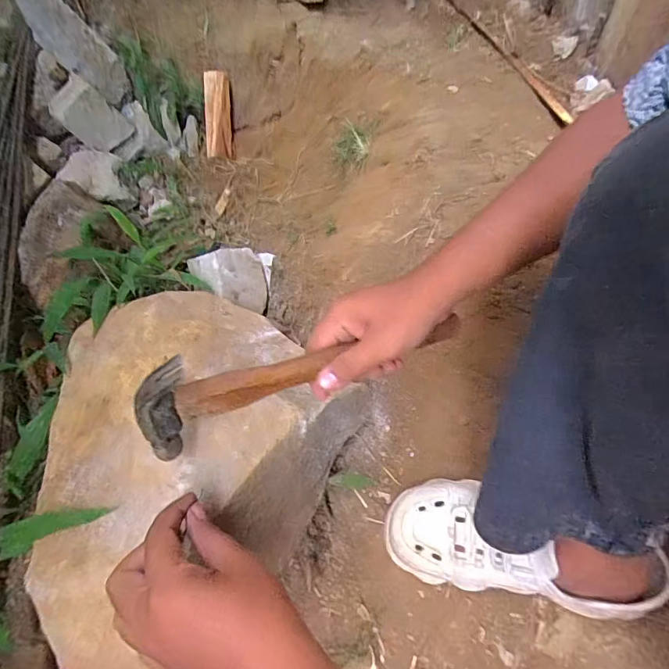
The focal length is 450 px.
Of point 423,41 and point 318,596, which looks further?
point 423,41

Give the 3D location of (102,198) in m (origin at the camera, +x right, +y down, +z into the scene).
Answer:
(-0.360, -0.210, 0.698)

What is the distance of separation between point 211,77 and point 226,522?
30.34 inches

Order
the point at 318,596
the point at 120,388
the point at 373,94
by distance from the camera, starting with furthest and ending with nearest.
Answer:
the point at 373,94
the point at 318,596
the point at 120,388

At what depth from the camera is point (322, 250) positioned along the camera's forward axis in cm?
64.7

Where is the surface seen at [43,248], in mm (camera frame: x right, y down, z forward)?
(-392, -116, 605)

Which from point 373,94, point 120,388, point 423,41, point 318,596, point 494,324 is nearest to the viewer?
point 120,388

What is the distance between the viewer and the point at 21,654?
0.463m

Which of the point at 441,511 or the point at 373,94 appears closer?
the point at 441,511

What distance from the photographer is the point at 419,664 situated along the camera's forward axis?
46.6 centimetres

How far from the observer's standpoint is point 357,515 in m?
0.541

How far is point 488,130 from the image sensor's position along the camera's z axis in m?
0.693

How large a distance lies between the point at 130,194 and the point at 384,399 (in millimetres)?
528

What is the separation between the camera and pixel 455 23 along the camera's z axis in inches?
37.47

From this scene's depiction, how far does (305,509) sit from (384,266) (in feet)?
1.029

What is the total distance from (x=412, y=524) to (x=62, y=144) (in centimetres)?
83.5

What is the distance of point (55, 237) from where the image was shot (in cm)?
61.1

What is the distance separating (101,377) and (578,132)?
49.4 cm

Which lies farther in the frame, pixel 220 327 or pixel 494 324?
pixel 494 324

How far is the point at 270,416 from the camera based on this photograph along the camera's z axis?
1.406 feet

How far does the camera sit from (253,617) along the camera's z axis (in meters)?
0.264

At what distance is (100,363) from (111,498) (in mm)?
145

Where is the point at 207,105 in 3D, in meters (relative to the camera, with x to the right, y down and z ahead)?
(-0.228, -0.411, 0.808)
